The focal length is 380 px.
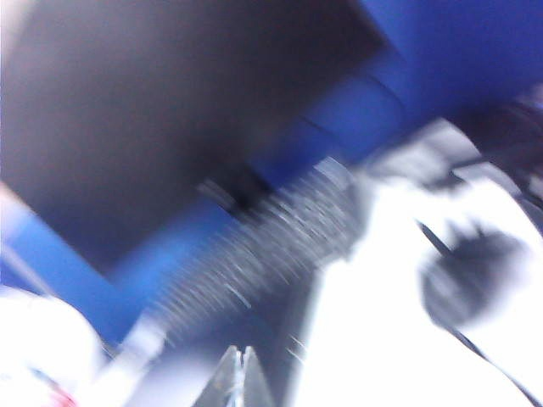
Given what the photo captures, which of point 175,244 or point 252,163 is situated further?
point 175,244

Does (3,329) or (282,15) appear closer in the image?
(282,15)

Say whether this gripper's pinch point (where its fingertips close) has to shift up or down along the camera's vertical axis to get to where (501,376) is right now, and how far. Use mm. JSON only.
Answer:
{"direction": "down", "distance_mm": 58}

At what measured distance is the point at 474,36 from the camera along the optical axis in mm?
545

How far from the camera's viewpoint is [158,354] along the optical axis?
571 millimetres

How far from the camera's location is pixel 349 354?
30.9cm

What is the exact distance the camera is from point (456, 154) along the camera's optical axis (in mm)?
445

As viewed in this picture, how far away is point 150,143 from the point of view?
554 mm

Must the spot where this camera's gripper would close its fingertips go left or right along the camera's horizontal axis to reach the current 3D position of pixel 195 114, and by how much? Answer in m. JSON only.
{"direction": "left", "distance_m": 0.099}

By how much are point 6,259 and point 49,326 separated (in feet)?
1.216

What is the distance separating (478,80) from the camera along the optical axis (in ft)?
1.868

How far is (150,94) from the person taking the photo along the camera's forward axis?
0.516 m

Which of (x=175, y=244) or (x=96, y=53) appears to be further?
(x=175, y=244)

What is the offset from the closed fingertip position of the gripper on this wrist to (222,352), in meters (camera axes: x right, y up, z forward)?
(-0.050, -0.128, 0.329)

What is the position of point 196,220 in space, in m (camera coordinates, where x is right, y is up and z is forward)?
(-0.159, -0.035, 0.768)

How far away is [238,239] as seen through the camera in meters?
0.594

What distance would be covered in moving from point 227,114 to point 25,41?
29.1 centimetres

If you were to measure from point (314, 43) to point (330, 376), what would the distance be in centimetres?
34.9

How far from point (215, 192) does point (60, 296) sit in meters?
0.731

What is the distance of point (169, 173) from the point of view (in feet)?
1.879

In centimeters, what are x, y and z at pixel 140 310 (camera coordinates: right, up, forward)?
(-33.9, -27.0, 96.5)

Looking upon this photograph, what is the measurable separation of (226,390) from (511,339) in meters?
0.210

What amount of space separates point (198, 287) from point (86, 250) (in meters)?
0.239

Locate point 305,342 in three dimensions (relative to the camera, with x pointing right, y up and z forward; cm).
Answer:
(2.6, -13.0, 35.6)

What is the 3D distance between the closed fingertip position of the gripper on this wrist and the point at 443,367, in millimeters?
196
